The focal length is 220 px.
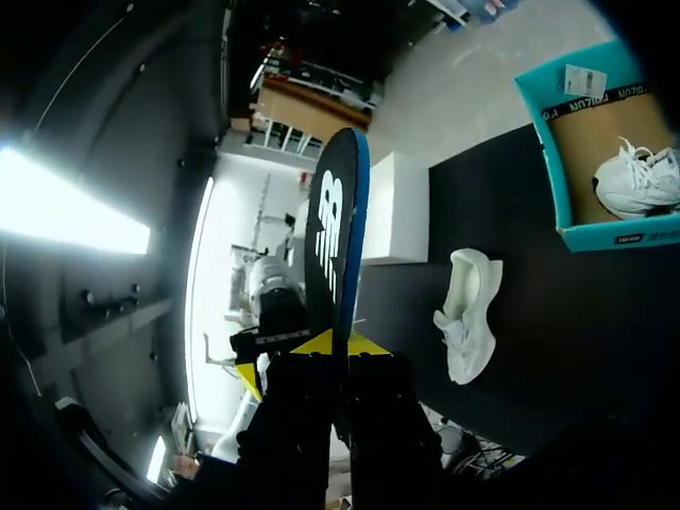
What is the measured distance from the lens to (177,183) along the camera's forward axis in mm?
3914

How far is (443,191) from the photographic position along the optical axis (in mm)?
585

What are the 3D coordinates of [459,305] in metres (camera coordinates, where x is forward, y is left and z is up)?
(0.421, -0.249, -0.116)

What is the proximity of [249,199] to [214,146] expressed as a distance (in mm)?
1646

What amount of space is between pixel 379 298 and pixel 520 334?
534mm

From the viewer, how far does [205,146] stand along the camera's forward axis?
413.1cm

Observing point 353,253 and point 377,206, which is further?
point 377,206

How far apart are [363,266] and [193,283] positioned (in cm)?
456.6

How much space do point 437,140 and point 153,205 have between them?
15.072ft

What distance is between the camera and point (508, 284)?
0.366m

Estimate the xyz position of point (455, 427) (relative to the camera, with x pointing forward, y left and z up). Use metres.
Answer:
(0.873, -0.658, -1.027)

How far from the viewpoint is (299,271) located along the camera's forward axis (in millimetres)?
2067

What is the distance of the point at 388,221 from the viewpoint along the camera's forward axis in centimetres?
57.7

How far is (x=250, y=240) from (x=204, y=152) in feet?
7.931

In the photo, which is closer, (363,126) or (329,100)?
(329,100)

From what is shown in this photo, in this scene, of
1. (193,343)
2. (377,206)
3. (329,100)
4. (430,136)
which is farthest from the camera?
(193,343)

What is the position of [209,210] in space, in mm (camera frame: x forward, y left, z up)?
(4256, 2874, 866)

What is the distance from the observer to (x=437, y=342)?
20.24 inches

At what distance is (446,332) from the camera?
33.8cm

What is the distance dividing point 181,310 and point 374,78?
589.0cm

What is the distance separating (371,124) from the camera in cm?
301.7

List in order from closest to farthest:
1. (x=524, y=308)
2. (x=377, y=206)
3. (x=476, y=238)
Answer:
1. (x=524, y=308)
2. (x=476, y=238)
3. (x=377, y=206)

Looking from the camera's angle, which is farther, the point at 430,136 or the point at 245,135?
the point at 245,135
